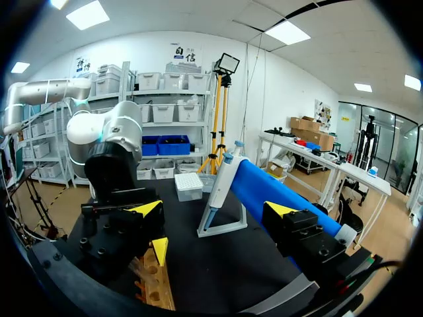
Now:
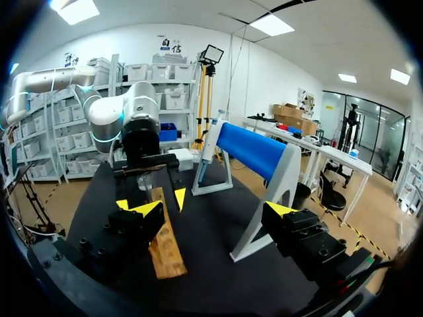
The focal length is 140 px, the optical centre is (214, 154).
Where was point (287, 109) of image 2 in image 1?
[305, 122]
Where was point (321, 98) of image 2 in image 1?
[337, 109]
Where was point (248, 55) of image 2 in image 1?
[265, 65]
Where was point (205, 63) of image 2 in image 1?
[220, 72]
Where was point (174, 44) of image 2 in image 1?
[188, 53]
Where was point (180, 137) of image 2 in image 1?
[193, 150]
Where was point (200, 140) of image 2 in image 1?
[214, 156]
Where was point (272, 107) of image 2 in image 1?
[289, 120]
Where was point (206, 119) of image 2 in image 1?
[221, 132]
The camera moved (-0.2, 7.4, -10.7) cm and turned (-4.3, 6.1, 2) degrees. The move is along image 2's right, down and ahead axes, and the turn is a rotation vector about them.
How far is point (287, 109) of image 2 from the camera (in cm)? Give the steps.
Match in image 1: (305, 122)
Lens distortion: too large to triangulate
Depth: about 288.5 cm
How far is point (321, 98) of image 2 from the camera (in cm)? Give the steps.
Match in image 1: (337, 109)
Lens distortion: too large to triangulate
Depth: about 407.6 cm
